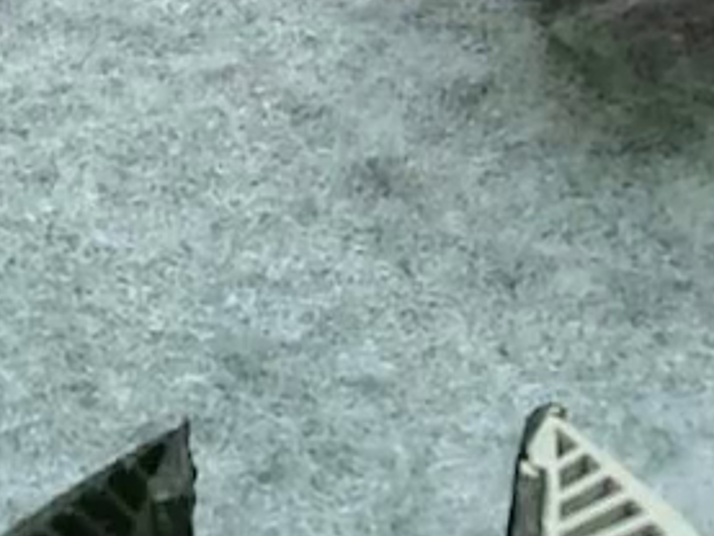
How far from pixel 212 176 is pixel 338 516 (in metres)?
0.049

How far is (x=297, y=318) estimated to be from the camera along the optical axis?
0.501ft

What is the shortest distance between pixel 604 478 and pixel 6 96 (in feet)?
0.321

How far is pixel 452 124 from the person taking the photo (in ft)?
0.521

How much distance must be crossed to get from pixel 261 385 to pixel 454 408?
2.5cm

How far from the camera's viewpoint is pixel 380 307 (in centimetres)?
15.3

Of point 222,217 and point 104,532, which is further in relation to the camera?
point 222,217

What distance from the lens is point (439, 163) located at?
15.8 centimetres

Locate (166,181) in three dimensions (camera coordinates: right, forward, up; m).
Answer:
(-0.026, 0.158, 0.012)

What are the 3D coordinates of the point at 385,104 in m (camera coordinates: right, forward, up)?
(0.004, 0.160, 0.022)

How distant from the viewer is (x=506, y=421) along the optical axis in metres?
0.149

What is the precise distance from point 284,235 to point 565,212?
0.037 m

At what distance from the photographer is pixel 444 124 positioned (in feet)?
0.521

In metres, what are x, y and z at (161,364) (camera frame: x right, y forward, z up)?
(-0.026, 0.152, -0.013)

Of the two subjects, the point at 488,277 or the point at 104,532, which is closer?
the point at 104,532

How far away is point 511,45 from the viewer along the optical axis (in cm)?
16.1

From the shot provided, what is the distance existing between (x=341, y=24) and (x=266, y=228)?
31 mm

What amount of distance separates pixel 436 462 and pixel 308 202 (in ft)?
0.126

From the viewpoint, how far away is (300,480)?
0.148 metres

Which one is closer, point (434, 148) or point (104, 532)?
point (104, 532)

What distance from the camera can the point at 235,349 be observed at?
0.152m
